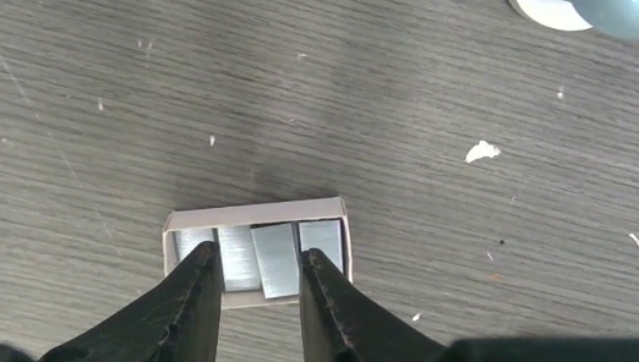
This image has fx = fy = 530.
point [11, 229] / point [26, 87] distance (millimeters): 49
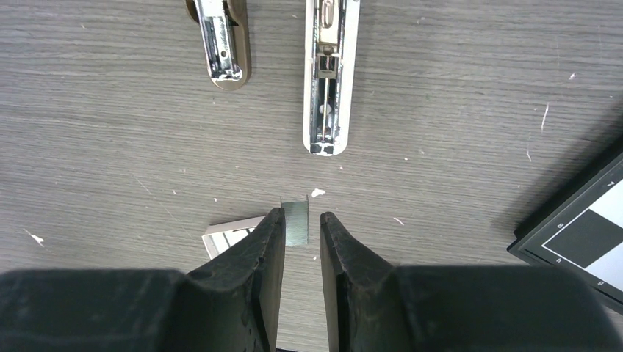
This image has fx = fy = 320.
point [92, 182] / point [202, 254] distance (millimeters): 109
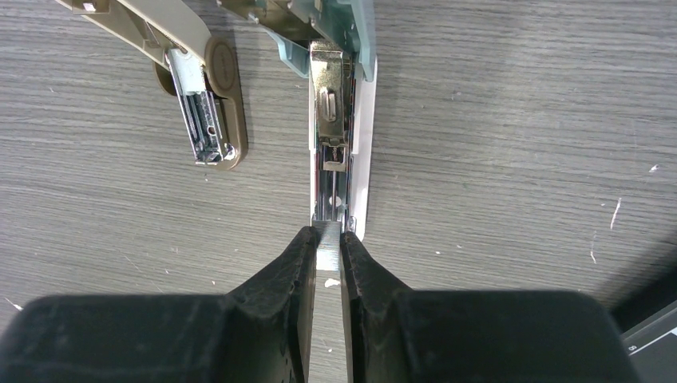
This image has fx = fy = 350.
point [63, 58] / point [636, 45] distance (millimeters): 264
